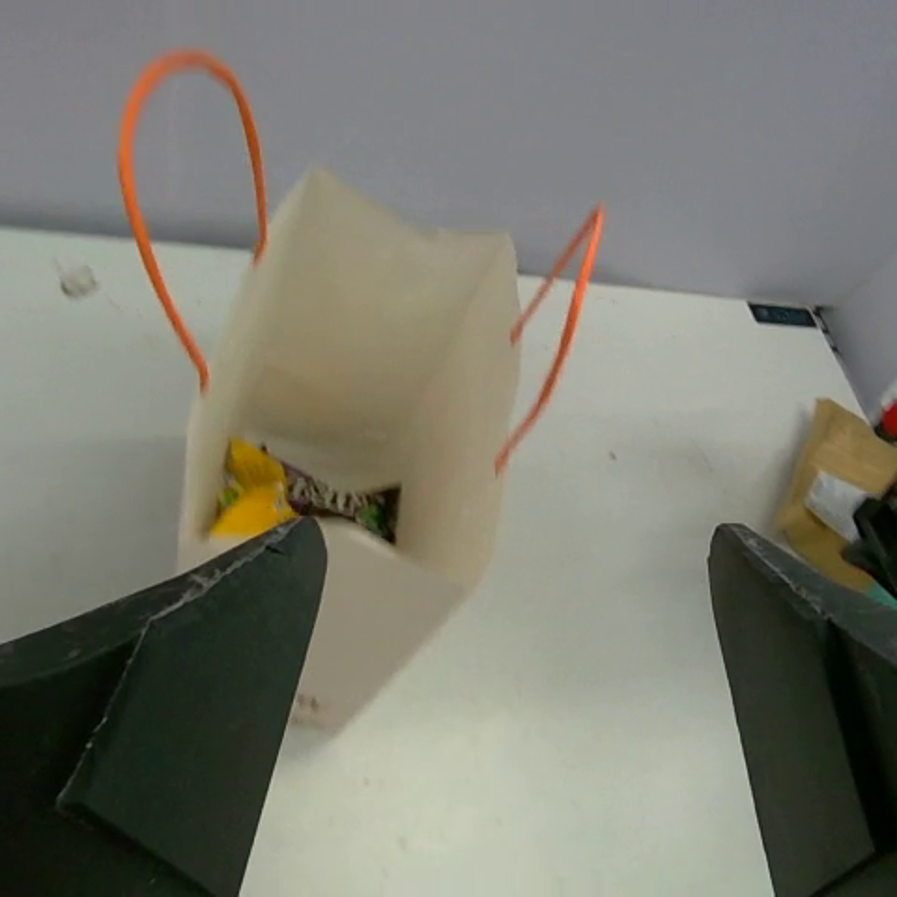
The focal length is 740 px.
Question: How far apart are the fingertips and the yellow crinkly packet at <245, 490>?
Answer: About 37.3 centimetres.

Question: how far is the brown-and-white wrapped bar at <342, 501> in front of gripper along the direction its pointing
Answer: About 21.9 centimetres.

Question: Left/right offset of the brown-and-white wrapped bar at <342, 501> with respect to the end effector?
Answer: Left 13.4 centimetres.

